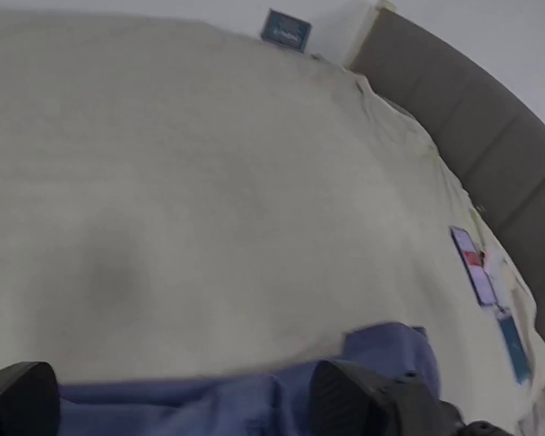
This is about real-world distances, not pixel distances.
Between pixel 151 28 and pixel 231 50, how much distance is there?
22.3cm

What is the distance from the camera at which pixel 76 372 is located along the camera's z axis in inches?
6.66

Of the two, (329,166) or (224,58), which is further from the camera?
(224,58)

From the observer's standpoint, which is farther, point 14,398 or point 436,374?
point 436,374

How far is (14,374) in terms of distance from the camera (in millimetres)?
57

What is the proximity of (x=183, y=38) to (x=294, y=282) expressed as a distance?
2.238ft

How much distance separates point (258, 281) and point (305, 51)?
1.073 meters

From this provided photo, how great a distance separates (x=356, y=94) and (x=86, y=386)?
92.3cm

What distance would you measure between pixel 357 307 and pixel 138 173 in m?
0.291

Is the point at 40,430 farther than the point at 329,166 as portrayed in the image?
No

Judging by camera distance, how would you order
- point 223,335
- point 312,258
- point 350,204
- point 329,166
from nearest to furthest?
point 223,335 → point 312,258 → point 350,204 → point 329,166

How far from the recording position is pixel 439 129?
2.585 ft

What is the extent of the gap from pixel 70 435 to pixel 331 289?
28.6 centimetres

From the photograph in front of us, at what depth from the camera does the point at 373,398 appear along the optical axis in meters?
0.070

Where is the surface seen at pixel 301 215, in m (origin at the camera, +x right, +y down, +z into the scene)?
(0.038, -0.004, 0.394)

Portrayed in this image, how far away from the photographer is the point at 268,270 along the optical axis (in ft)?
1.033

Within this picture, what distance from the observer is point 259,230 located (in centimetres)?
34.4

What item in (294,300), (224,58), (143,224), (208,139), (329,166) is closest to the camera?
(143,224)

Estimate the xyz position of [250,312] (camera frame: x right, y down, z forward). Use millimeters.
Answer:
(-18, 86, 276)

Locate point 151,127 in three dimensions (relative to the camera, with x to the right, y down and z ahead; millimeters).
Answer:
(-156, -123, 375)

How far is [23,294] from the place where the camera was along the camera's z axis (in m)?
0.179

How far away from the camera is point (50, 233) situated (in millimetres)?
221

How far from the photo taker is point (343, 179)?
498mm
